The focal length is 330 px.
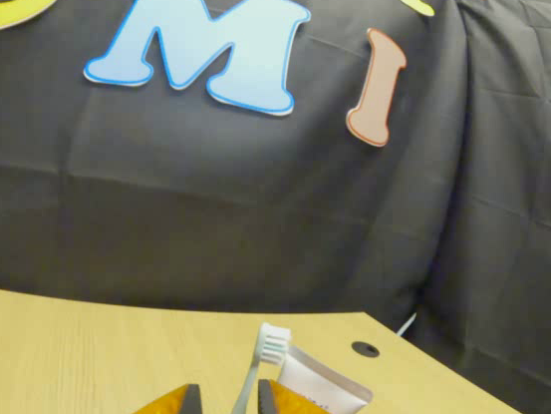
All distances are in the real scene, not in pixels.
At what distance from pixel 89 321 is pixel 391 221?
2.399ft

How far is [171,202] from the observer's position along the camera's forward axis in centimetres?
57.0

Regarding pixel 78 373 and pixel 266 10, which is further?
pixel 266 10

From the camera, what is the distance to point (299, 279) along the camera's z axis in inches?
29.68

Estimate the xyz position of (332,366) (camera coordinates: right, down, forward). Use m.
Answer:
(0.101, 0.288, 0.452)

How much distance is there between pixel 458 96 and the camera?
829mm

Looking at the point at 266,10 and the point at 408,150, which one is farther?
the point at 408,150

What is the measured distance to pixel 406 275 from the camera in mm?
846

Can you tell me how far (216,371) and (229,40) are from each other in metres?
0.663

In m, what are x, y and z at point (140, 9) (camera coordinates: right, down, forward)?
(-0.238, -0.452, 0.471)

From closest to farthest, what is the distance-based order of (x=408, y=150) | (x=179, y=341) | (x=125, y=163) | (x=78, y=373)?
(x=78, y=373) → (x=179, y=341) → (x=125, y=163) → (x=408, y=150)

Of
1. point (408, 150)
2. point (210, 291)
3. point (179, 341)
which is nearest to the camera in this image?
point (179, 341)

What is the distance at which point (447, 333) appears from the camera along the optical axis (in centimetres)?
73.6

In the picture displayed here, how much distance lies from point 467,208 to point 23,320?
101.5cm

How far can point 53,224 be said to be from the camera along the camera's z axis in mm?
464

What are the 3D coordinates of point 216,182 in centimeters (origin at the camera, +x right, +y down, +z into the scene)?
(-11.3, -5.6, 60.9)

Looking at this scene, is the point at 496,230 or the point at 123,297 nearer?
the point at 123,297

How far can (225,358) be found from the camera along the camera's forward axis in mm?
380

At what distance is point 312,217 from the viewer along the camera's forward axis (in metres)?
0.738

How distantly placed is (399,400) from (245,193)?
0.530 m

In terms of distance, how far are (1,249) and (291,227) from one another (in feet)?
1.993

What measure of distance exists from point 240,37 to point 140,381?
2.287ft

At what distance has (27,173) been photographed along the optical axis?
0.428 meters
